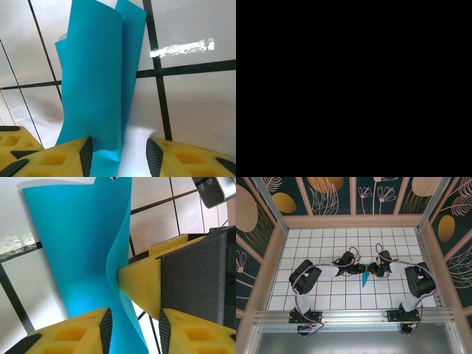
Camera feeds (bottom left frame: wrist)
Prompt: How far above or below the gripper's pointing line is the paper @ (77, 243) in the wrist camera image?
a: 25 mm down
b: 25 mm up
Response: b

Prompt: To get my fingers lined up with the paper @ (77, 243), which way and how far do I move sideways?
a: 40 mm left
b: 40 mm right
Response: a

